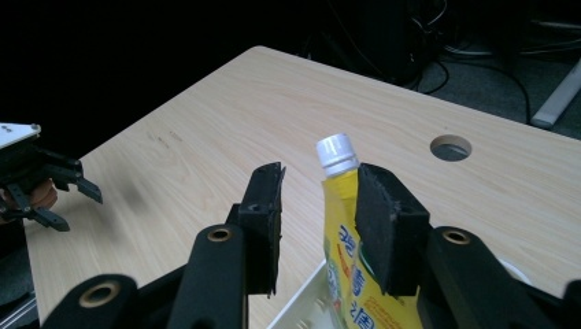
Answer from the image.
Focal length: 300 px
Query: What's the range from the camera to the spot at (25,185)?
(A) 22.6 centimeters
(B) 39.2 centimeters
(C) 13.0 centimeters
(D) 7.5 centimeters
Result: (B)
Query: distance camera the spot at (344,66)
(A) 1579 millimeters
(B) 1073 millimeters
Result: (A)
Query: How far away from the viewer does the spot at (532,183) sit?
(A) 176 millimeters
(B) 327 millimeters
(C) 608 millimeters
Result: (B)
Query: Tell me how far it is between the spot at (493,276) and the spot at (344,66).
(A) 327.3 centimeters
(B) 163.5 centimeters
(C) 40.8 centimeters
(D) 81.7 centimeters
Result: (B)
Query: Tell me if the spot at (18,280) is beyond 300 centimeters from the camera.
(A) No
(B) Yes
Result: (A)
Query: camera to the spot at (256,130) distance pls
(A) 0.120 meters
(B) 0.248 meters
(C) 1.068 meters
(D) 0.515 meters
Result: (D)
